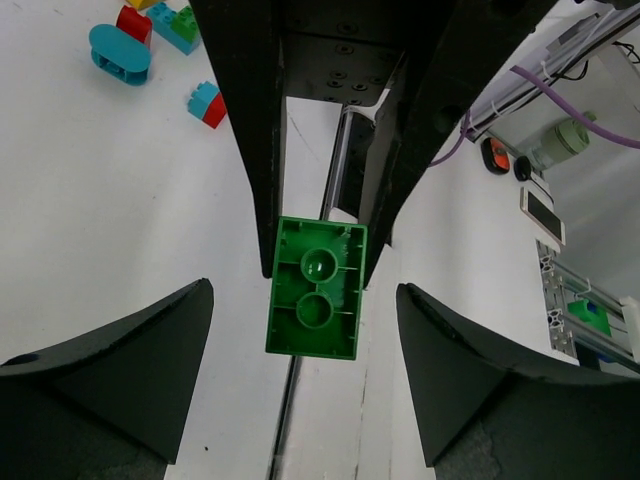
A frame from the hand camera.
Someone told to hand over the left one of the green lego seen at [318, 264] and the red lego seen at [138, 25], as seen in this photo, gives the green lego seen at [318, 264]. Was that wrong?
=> yes
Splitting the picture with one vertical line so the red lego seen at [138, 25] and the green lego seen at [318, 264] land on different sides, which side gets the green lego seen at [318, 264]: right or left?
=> right
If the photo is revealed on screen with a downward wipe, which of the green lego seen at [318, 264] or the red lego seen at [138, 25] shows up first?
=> the red lego
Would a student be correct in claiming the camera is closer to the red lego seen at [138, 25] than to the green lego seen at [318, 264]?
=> no
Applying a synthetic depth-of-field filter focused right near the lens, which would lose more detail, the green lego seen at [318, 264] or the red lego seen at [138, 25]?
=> the red lego
